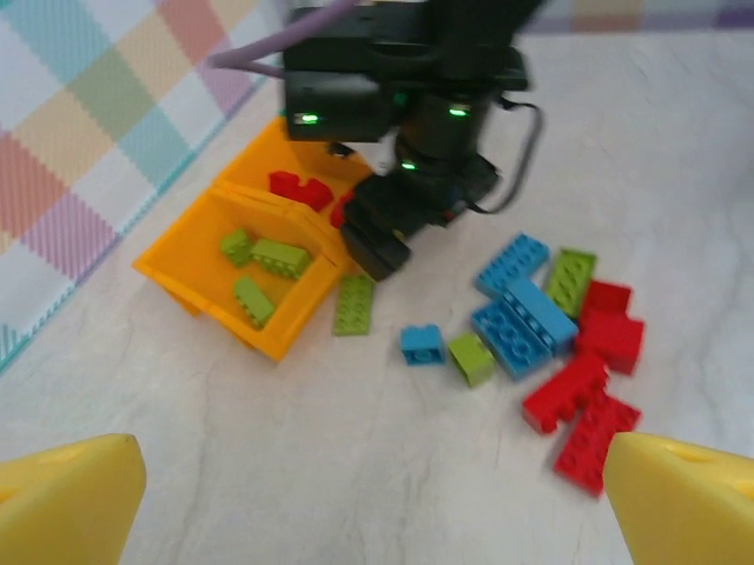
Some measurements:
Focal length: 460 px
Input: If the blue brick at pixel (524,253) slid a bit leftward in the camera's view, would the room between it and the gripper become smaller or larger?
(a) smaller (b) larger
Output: (a) smaller
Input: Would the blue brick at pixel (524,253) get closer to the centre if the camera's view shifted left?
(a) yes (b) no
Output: (b) no
